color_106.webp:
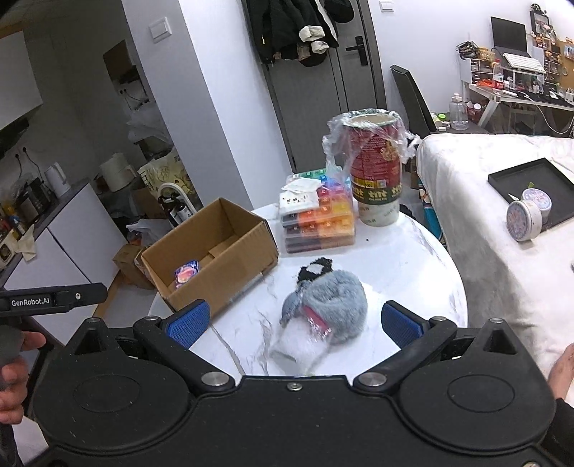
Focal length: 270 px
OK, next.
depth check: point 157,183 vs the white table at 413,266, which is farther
Point 157,183

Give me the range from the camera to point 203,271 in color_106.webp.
Approx. 0.376 meters

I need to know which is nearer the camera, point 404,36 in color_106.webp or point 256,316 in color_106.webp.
Point 256,316 in color_106.webp

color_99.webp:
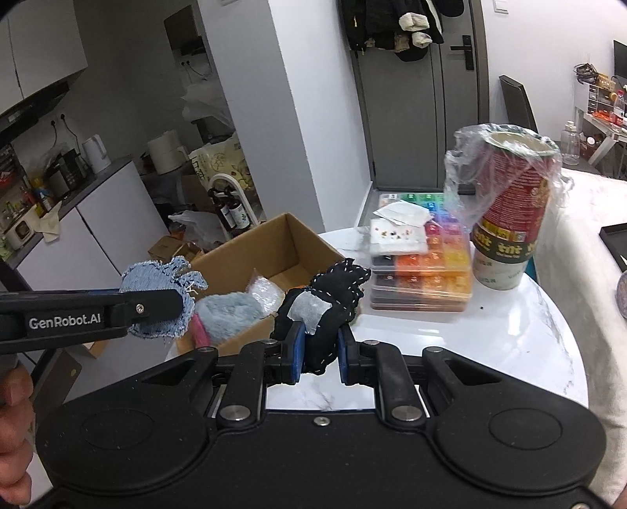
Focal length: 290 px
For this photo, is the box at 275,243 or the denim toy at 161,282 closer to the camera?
The denim toy

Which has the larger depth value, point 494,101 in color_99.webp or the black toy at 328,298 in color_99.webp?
Point 494,101 in color_99.webp

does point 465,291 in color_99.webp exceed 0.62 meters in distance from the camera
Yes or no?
No

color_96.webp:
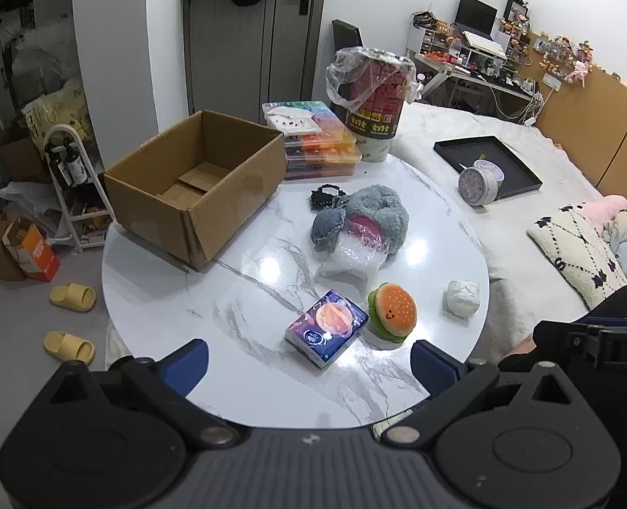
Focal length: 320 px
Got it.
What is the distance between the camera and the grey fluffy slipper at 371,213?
Approx. 0.380 meters

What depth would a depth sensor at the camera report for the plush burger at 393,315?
Approx. 0.319 meters

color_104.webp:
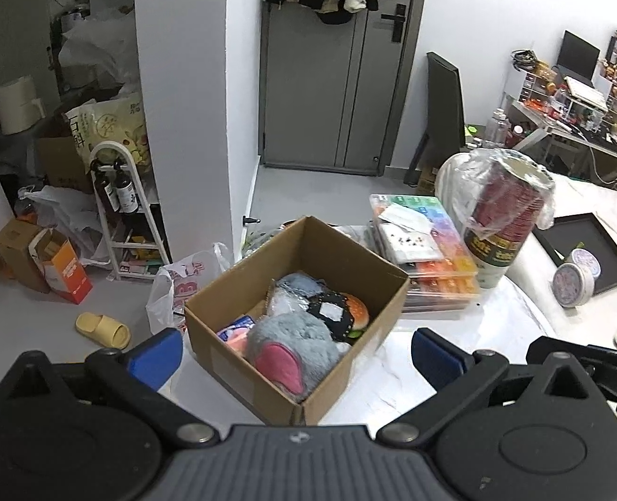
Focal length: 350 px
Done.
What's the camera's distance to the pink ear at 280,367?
Approx. 0.303 meters

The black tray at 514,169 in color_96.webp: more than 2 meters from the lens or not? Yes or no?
No

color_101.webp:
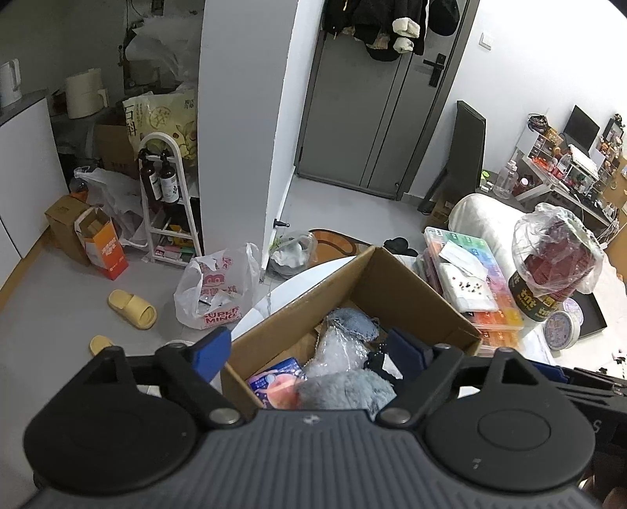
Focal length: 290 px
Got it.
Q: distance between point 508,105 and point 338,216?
Approx. 1.336 meters

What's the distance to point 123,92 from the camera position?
Approx. 1.336 meters

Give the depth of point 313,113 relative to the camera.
Approx. 1.613 meters

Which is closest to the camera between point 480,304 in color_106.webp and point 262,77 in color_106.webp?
Point 480,304 in color_106.webp

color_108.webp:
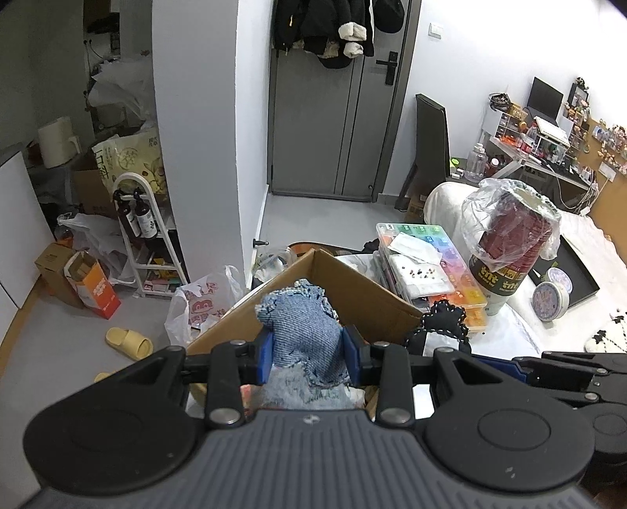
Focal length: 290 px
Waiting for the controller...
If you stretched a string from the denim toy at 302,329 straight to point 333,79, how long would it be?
Approx. 1.701 meters

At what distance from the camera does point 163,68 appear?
Approx. 0.606 meters

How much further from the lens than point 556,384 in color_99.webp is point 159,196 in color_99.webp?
Approx. 1.548 meters

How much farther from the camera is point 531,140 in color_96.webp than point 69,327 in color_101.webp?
0.698 meters

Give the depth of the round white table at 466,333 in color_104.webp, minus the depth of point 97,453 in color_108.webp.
0.422 meters

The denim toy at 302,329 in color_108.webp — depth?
Approx. 0.139 meters

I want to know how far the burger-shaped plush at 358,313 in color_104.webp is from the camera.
Approx. 0.417 meters

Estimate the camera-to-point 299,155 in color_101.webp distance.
Approx. 1.838 meters

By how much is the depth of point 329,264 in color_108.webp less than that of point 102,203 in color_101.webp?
0.712 meters

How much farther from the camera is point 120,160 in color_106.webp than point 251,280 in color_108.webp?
0.351 meters

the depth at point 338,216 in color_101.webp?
Approx. 1.700 meters

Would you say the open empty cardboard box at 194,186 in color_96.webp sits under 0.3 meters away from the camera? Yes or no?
No

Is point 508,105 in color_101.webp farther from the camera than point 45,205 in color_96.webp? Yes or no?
Yes

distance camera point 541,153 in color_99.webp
Approx. 0.228 meters

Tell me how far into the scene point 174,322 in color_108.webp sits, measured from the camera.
Approx. 0.851 meters

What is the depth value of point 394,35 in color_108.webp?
Approx. 1.228 meters

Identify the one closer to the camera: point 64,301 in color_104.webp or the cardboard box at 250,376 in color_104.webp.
The cardboard box at 250,376 in color_104.webp

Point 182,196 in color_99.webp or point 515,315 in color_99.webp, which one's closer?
Point 515,315 in color_99.webp

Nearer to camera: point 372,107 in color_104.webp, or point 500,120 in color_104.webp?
Point 500,120 in color_104.webp

